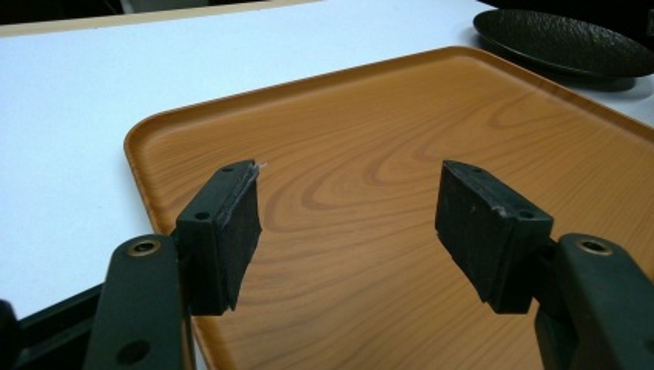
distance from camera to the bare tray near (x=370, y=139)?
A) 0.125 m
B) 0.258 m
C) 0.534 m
B
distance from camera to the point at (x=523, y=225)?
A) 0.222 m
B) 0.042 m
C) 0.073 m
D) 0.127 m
C
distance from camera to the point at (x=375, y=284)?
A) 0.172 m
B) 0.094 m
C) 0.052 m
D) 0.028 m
A
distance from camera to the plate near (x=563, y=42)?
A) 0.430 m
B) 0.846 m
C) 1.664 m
A
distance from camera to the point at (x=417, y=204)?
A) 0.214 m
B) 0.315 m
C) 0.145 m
A
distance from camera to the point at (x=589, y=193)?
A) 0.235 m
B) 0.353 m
A
